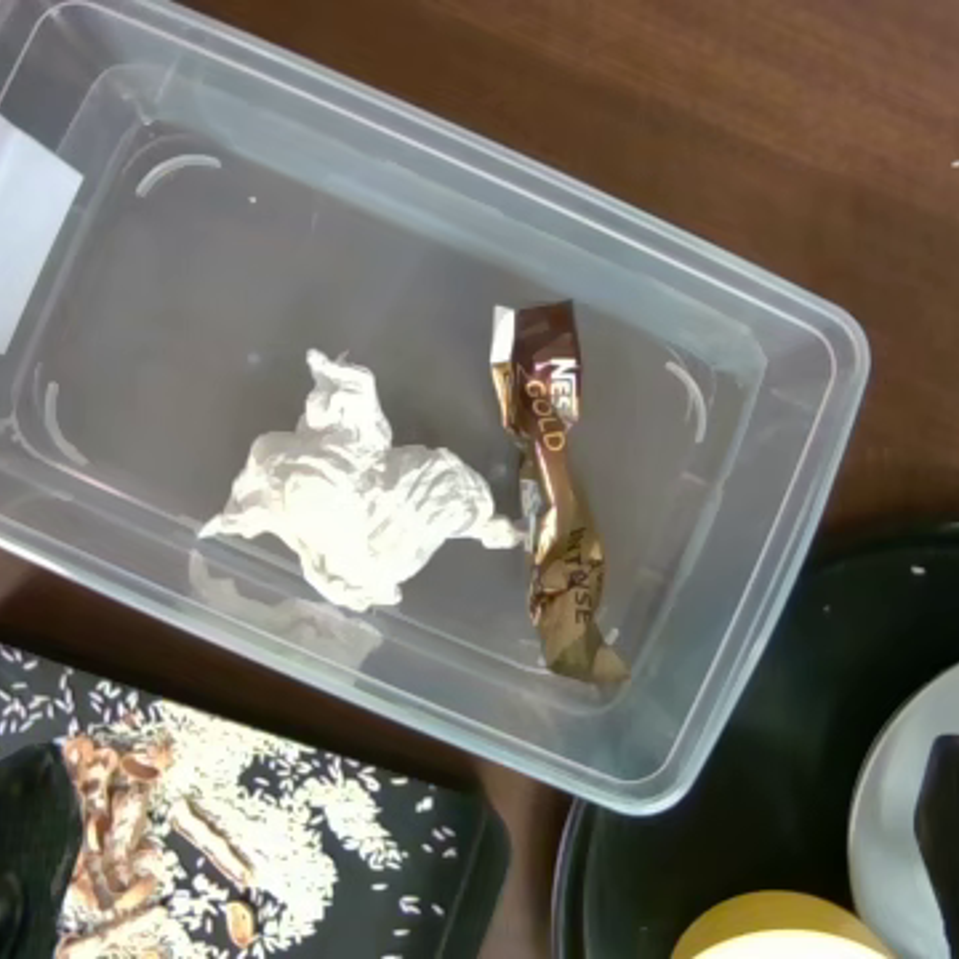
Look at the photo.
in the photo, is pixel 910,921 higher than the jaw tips no
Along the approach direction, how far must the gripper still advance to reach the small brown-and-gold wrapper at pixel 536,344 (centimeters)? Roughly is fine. 26cm
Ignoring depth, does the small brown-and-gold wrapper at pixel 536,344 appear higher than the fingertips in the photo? yes
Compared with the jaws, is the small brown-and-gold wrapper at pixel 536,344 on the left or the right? right
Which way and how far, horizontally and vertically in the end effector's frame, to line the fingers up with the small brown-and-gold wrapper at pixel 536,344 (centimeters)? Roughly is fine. 1cm to the right, 3cm down
